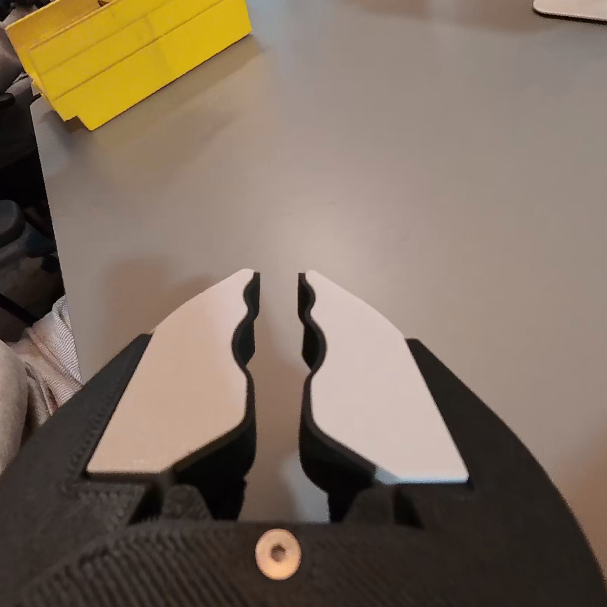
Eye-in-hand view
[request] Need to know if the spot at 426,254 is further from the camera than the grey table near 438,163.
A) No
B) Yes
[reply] A)
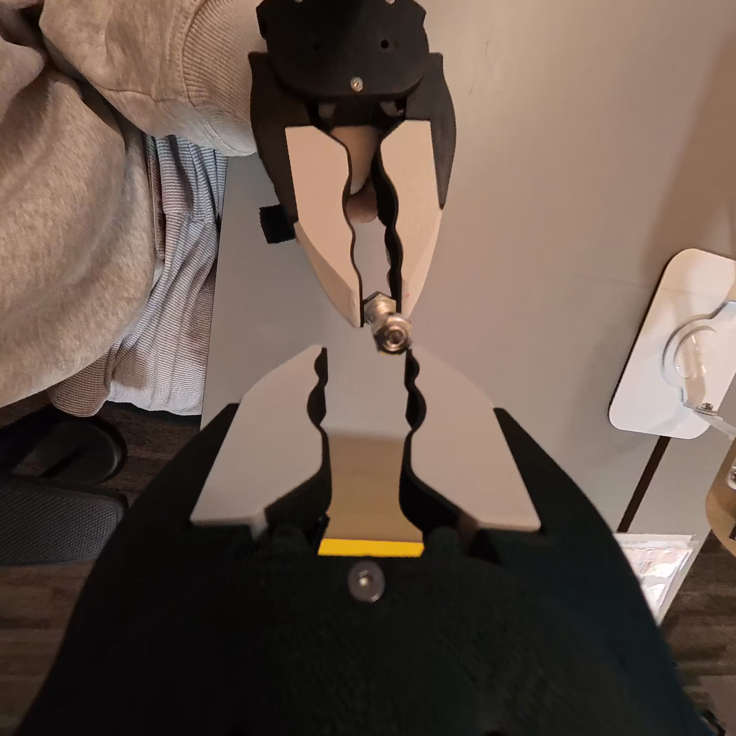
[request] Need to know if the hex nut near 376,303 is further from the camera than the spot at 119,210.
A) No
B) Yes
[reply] A)
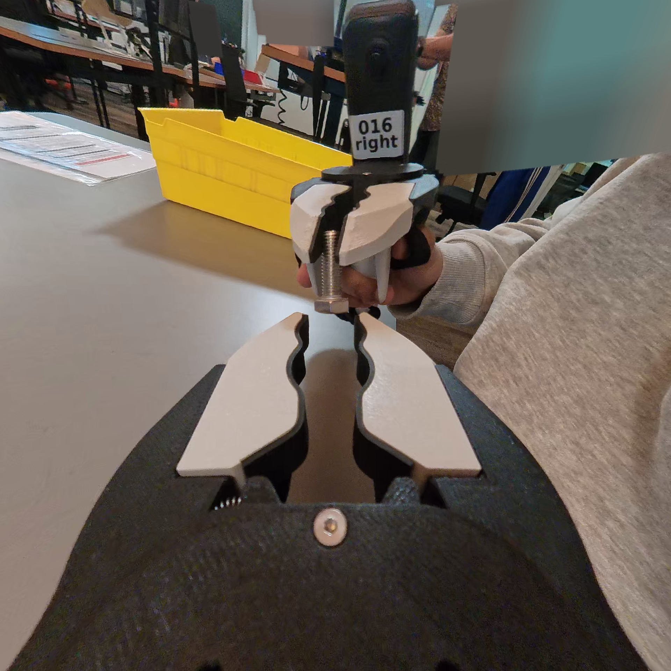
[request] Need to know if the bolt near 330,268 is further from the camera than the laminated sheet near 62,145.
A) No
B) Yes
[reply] A)
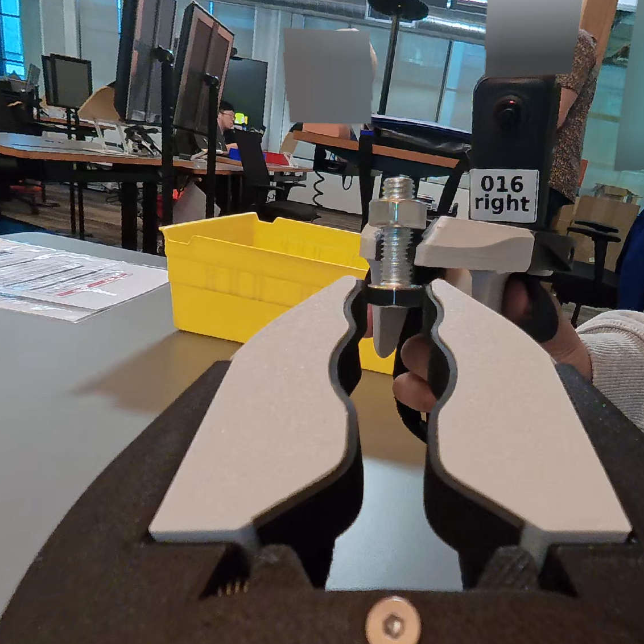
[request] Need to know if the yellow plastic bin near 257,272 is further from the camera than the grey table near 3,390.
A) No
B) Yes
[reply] B)
